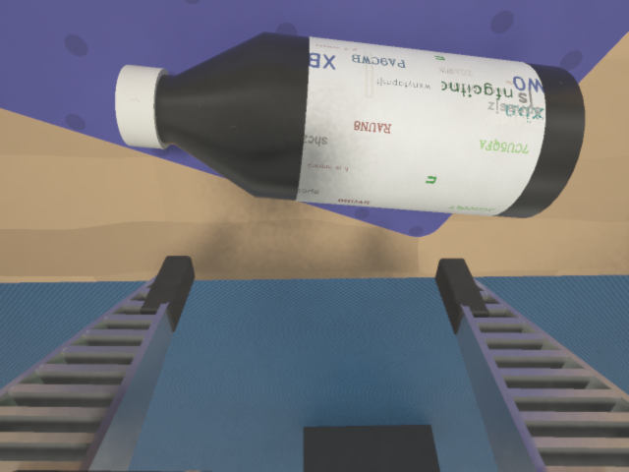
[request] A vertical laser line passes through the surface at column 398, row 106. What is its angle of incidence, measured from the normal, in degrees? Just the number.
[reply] 47
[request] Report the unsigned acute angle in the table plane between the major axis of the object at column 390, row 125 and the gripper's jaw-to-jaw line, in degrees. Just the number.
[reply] 7
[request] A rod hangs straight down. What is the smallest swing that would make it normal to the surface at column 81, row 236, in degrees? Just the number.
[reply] 0
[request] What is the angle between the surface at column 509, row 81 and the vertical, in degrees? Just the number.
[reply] 17
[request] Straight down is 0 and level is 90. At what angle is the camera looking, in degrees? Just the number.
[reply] 47
